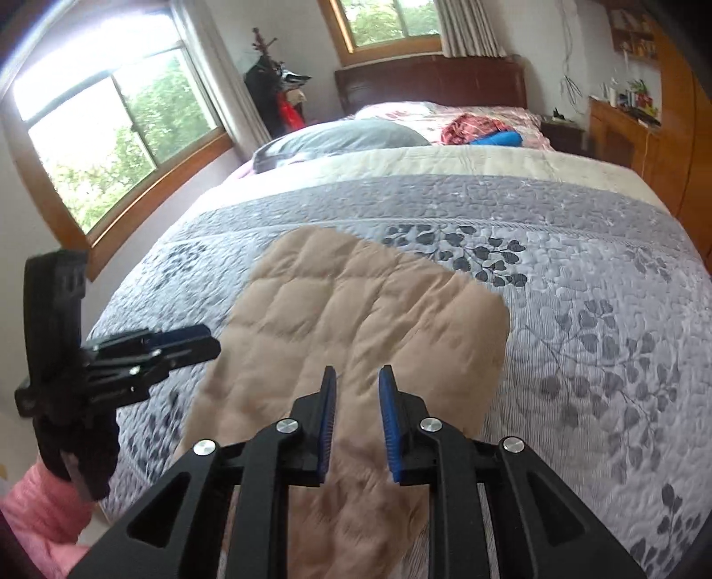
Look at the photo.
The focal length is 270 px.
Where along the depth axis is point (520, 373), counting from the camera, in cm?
Somewhere near 20.6 centimeters.
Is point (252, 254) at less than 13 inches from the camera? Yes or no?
no
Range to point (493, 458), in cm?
About 6.2 centimeters from the camera.
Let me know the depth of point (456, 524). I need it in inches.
I'd estimate 1.6 inches.
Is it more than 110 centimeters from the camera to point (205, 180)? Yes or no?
yes
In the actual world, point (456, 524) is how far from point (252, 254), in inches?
I get 18.5 inches.
